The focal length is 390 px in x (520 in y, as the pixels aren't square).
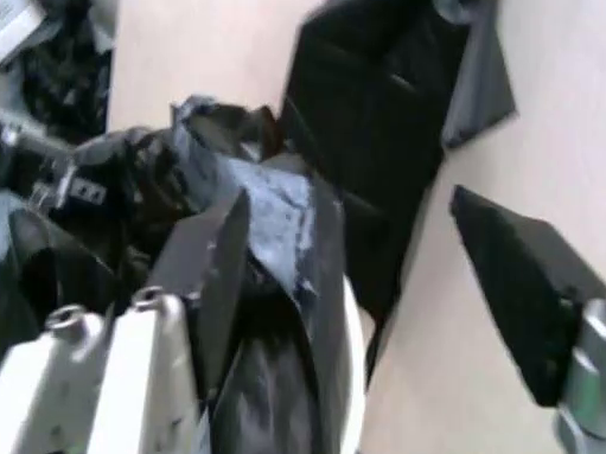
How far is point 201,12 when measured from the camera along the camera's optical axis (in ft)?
1.94

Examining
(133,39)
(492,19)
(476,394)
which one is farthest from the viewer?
(133,39)

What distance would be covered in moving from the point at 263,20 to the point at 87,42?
2.336 feet

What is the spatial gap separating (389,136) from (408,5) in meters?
0.10

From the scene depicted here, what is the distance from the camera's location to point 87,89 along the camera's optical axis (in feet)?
3.03

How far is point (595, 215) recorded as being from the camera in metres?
0.36

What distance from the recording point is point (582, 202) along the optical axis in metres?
0.36

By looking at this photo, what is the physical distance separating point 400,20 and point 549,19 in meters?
0.14

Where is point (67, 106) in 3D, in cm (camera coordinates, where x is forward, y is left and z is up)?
(89.9, 55.5, 21.3)

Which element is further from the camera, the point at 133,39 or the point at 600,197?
the point at 133,39

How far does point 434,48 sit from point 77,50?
0.98 meters

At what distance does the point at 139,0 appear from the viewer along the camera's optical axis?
0.67 metres

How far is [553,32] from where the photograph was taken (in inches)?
13.68

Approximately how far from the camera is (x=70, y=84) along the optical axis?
36.16 inches

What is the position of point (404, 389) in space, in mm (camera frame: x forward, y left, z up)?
(523, -137, -164)

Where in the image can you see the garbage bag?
(268,216)

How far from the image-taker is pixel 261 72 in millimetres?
552

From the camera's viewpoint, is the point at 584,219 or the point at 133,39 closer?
the point at 584,219
